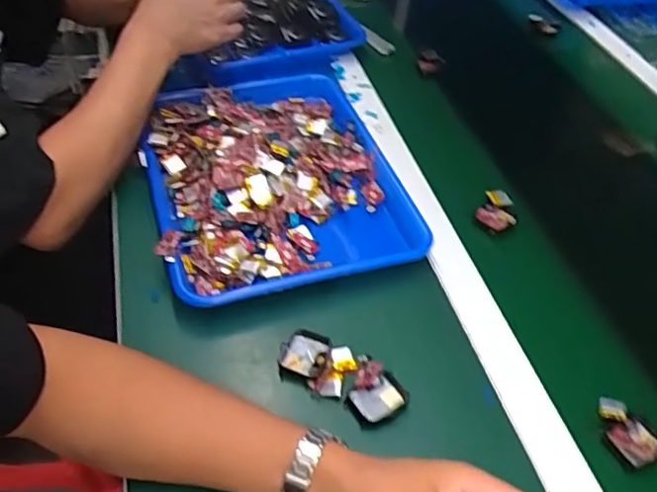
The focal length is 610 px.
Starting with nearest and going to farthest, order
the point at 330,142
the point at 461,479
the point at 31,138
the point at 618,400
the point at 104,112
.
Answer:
the point at 461,479 → the point at 618,400 → the point at 31,138 → the point at 104,112 → the point at 330,142

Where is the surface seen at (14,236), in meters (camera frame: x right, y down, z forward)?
(-0.295, -0.009, 0.570)

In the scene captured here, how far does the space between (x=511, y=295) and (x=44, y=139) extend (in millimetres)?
463

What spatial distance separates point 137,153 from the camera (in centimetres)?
64.6

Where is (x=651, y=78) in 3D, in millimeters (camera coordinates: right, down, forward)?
(459, -238, 863)

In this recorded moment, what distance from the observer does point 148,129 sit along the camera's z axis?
0.648 m

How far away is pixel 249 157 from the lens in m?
0.628

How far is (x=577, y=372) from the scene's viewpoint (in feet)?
1.665

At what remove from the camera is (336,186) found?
2.091ft

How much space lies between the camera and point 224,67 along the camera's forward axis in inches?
30.86

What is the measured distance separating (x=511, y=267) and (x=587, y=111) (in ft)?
2.369

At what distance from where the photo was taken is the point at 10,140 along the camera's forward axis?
54.2cm

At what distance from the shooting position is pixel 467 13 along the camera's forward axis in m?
1.180

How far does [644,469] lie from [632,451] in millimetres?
15

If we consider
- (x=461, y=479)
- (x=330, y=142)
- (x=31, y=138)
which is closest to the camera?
(x=461, y=479)

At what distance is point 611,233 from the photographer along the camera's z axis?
0.924 meters

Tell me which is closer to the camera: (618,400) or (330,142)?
(618,400)

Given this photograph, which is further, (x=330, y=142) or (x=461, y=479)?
(x=330, y=142)

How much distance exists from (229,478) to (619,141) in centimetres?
109.8

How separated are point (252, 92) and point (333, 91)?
10.1 centimetres

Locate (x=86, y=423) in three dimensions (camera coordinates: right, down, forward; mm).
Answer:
(-165, 121, 414)

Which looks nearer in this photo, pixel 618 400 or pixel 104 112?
pixel 618 400

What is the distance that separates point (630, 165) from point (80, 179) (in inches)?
33.25
